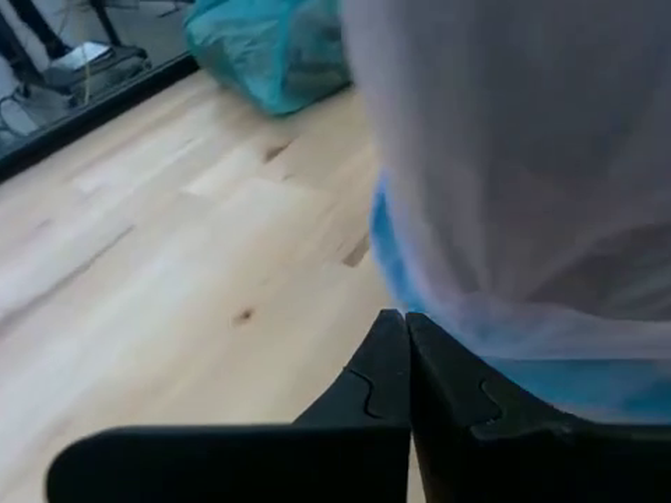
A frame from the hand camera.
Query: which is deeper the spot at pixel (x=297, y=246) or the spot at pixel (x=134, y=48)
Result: The spot at pixel (x=134, y=48).
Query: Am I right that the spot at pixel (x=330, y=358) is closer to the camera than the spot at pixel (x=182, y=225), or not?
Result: Yes.
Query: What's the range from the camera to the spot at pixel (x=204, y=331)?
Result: 263 mm.
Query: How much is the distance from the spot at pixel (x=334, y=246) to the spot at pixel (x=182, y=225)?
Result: 122 mm.
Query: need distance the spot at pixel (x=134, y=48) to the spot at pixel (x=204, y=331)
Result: 3215 mm.
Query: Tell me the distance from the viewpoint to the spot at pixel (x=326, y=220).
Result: 318 mm.
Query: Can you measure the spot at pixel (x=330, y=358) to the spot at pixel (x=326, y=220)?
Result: 114 mm.
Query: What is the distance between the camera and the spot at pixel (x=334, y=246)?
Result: 296 mm.
